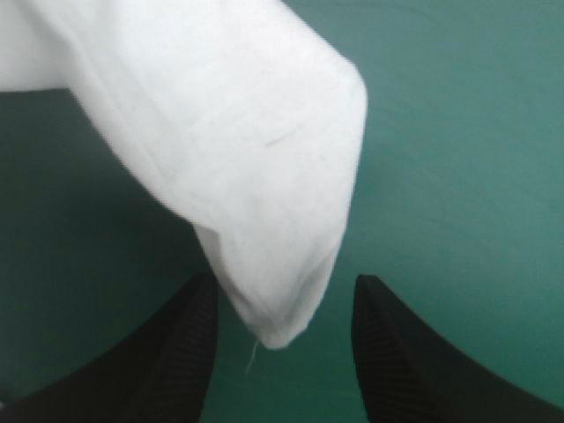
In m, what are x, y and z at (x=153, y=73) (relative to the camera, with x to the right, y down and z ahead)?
(-0.034, -0.031, 0.116)

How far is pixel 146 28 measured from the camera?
11.5 cm

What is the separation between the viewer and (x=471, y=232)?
0.514 feet

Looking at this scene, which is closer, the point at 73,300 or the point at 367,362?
the point at 367,362

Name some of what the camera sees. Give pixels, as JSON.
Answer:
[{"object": "T-shirt", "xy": [256, 176]}]

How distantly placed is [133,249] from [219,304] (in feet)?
0.114

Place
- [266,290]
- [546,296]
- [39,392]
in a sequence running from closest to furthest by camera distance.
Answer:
1. [39,392]
2. [266,290]
3. [546,296]

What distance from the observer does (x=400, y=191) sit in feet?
0.490

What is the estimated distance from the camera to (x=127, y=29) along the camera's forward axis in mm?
113

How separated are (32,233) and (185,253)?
47 mm

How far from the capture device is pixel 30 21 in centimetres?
10.5

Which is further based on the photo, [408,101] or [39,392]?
[408,101]

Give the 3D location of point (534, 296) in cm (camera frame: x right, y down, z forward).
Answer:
(9.6, 4.0, 16.7)

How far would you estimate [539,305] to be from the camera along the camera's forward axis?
0.169 meters

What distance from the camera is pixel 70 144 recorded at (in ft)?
0.432

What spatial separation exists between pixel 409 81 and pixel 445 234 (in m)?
0.056

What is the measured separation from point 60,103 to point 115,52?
2.9 centimetres

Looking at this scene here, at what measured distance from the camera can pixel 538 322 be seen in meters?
0.171
